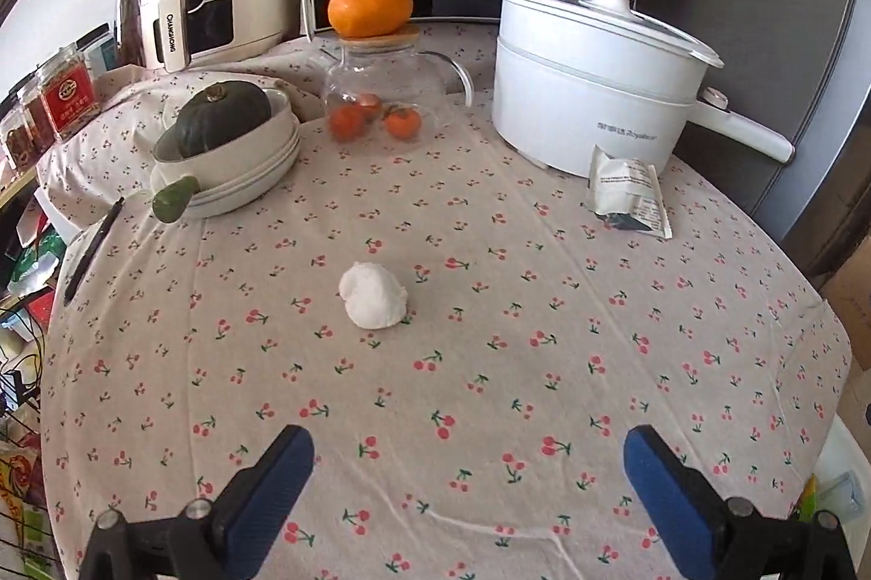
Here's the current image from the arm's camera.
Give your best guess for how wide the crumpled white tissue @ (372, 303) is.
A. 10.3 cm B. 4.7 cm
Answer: B
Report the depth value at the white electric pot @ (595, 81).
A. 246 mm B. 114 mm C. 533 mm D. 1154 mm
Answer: A
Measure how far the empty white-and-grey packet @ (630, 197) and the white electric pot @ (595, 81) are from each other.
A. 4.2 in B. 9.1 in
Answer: A
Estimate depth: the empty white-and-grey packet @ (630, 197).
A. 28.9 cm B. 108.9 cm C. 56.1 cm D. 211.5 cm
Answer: A
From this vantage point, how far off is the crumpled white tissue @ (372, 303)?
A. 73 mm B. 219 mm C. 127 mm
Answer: B
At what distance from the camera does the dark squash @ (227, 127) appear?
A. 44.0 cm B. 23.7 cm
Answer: B
